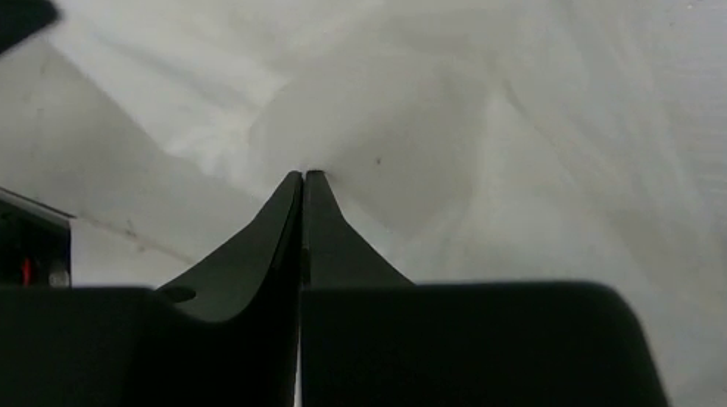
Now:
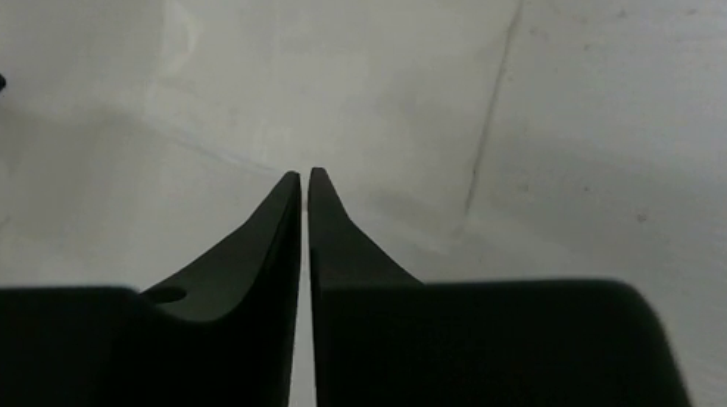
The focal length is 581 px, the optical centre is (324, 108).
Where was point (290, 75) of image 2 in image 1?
out of view
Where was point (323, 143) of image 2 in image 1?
out of view
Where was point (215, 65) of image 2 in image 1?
out of view
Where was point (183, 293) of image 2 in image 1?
on the gripper
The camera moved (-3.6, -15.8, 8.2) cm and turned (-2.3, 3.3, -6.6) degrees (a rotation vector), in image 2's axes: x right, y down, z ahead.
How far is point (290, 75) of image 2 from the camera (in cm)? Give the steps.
Same point in image 1: out of view, so can't triangulate
Depth by eye ≈ 24.8 cm
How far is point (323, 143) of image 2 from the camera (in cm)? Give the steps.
Same point in image 1: out of view, so can't triangulate
Depth by eye ≈ 23.9 cm
